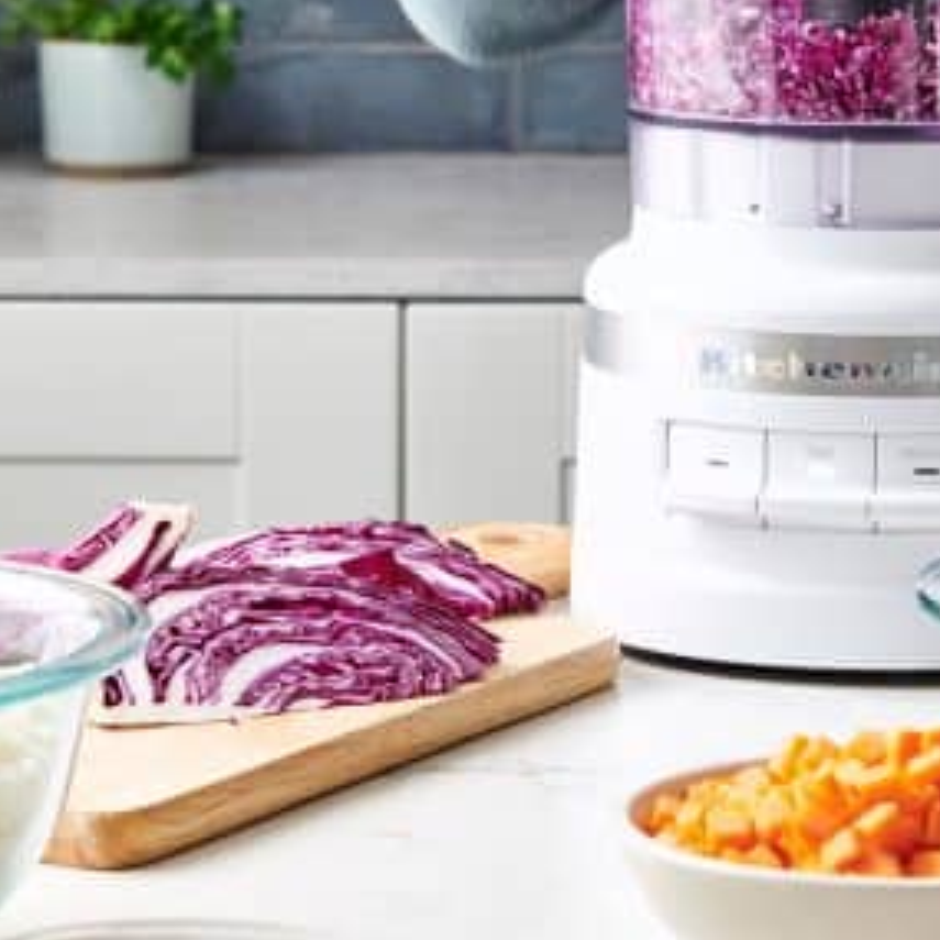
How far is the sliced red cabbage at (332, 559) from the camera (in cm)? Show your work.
Edges: (173, 559), (543, 598)
Physical size ~ 14.9 cm
Size in the image = sqrt((543 - 173)**2 + (598 - 559)**2) = 372 px
Focal length ~ 3660 px
Depth = focal length * physical size / size in the image = 3660 * 14.9 / 372 = 146.6 cm
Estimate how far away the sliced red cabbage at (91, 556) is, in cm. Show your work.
Edges: (5, 555), (191, 515)
Physical size ~ 7.6 cm
Size in the image = sqrt((191 - 5)**2 + (555 - 515)**2) = 190 px
Depth = focal length * physical size / size in the image = 3660 * 7.6 / 190 = 146.4 cm
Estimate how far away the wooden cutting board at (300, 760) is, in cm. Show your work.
Edges: (45, 861), (615, 644)
Physical size ~ 21.3 cm
Size in the image = sqrt((615 - 45)**2 + (861 - 644)**2) = 610 px
Depth = focal length * physical size / size in the image = 3660 * 21.3 / 610 = 127.8 cm
